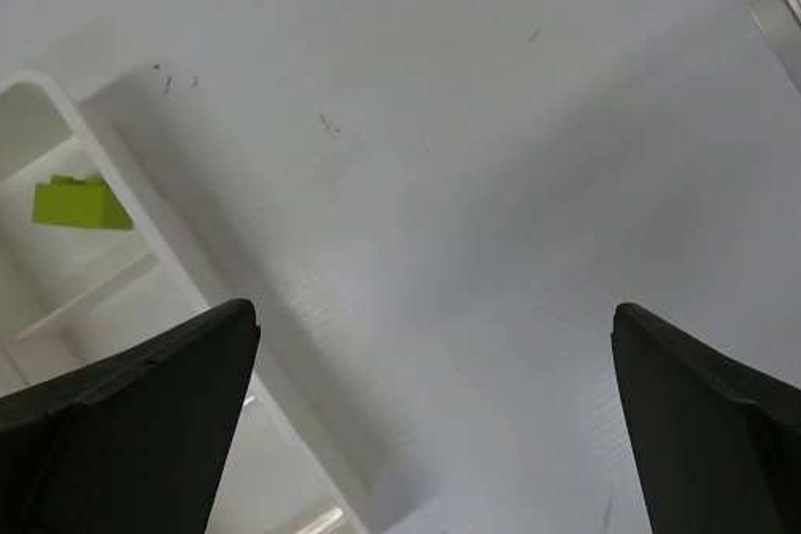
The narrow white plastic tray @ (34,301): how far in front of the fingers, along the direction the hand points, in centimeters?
The narrow white plastic tray: 9.5 centimetres.
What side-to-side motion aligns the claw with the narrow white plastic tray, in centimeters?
From here, 21.0 centimetres to the left.
